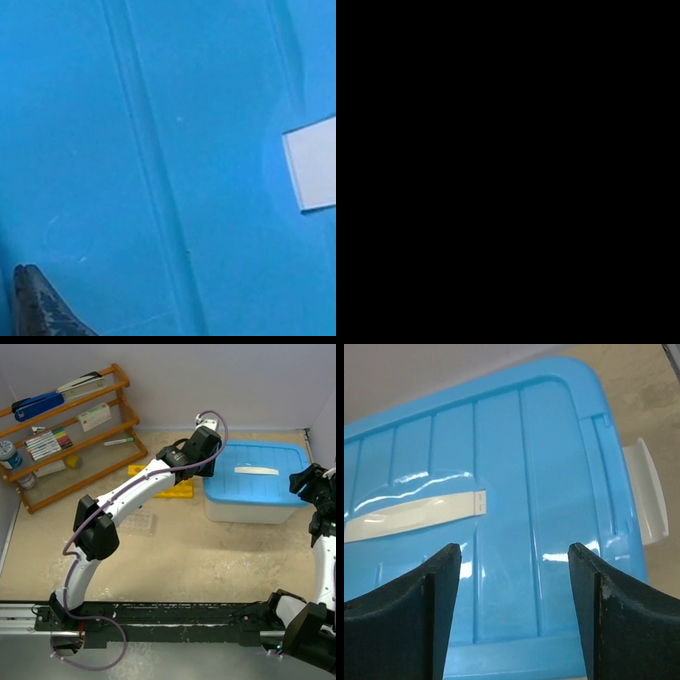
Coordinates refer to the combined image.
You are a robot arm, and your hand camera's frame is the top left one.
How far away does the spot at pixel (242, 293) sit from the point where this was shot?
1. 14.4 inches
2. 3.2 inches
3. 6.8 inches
3. 6.8 inches

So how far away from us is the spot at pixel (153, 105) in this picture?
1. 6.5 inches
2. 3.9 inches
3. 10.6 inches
1. 6.5 inches

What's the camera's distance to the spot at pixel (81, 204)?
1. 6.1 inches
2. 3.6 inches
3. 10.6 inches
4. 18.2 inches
1. 6.1 inches

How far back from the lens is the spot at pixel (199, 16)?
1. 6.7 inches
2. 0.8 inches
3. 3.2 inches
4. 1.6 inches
1. 6.7 inches

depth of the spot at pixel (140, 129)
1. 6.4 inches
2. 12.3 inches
1. 6.4 inches

